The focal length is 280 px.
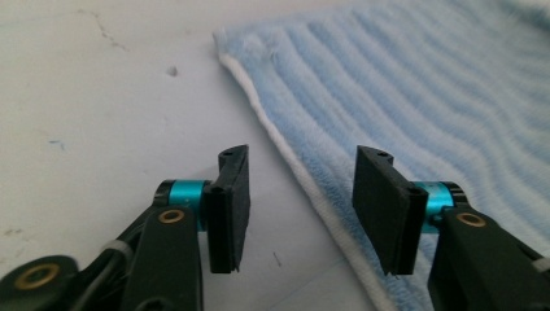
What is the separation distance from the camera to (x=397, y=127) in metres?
0.144

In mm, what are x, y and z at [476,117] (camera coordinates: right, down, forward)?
(113, -22, 157)

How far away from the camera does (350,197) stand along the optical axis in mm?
99

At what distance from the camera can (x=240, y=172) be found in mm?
82

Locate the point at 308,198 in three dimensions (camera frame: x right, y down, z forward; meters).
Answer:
(0.013, 0.018, 0.115)

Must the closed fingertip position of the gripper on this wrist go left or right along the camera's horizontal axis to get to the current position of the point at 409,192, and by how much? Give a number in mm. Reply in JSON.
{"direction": "right", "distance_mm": 23}

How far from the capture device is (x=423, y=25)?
0.200m

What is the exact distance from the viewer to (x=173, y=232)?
6.2 cm

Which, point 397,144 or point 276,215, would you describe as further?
point 397,144

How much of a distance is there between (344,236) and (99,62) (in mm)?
140

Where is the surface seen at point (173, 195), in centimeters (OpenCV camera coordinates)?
(-2.8, 1.1, 7.7)

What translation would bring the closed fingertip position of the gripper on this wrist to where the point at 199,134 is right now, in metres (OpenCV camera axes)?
(-0.043, -0.017, 0.011)

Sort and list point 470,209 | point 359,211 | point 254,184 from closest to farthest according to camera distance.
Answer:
point 470,209
point 359,211
point 254,184

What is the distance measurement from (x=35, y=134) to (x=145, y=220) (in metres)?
0.084

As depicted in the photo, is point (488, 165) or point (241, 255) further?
point (488, 165)

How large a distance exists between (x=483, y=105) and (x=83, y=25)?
0.229 meters

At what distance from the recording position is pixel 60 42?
142mm

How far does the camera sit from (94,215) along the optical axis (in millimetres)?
99

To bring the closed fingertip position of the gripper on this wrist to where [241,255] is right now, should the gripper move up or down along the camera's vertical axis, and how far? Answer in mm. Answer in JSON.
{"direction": "down", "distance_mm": 27}

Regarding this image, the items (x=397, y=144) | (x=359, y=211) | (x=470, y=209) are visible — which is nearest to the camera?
(x=470, y=209)

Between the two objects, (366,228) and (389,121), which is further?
(389,121)

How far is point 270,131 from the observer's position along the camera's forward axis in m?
0.128

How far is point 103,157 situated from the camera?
0.366 ft

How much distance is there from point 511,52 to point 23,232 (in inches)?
11.47

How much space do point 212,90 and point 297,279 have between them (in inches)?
3.72

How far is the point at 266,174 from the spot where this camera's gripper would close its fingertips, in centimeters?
1.4

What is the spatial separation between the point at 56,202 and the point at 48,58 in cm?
7.9
